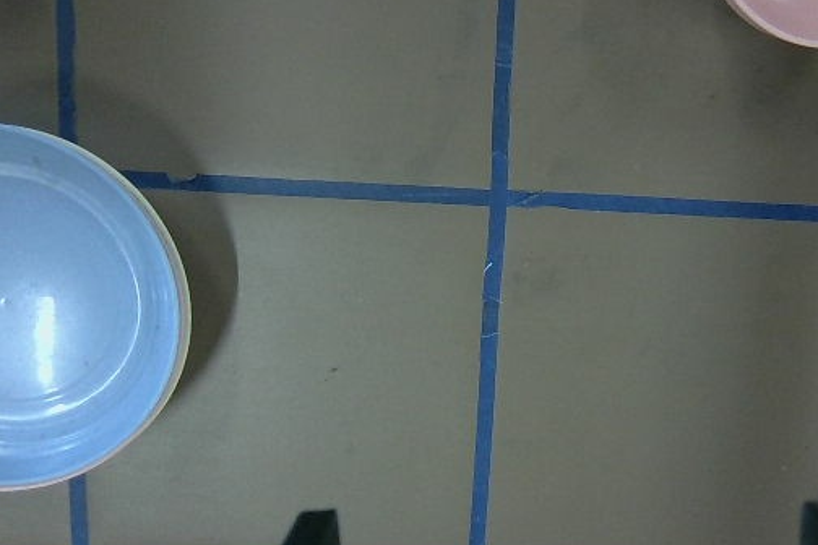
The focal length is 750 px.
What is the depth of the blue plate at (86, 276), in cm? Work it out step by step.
True size ≈ 17.6 cm
Edges: (88, 153), (88, 467)
Apparent size = 467 − 153 = 314 px
Depth = focal length × true size / apparent size = 750 × 17.6 / 314 = 42.0 cm
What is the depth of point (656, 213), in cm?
45.7
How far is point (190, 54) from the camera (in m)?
0.426
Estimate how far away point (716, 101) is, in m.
0.450
